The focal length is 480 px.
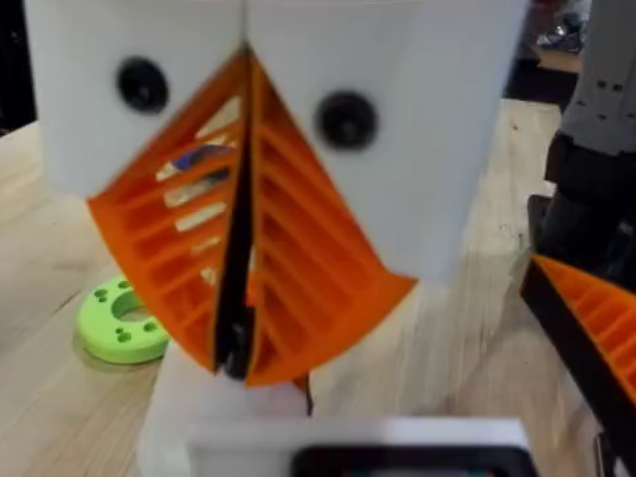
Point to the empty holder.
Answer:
[207, 406]

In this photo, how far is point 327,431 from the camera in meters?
0.101

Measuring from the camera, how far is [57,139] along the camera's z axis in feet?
0.370

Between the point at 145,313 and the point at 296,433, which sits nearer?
the point at 296,433

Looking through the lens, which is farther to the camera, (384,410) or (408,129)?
(384,410)

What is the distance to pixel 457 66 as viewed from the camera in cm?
8.6

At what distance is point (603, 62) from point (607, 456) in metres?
0.281

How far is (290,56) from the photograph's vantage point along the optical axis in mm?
92

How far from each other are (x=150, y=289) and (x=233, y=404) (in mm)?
43

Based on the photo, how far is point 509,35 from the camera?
8.3cm

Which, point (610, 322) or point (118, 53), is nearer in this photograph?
point (118, 53)

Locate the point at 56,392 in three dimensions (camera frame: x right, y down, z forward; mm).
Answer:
(-181, 106, 326)

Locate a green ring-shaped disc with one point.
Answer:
(126, 318)

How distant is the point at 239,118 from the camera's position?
4.29 inches

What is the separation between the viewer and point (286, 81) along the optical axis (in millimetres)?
95

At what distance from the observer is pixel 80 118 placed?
10.9 centimetres

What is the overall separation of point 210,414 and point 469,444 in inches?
2.50

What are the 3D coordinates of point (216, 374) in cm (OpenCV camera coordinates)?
(-3.2, 4.2, 14.9)

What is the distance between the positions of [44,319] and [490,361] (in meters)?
0.356
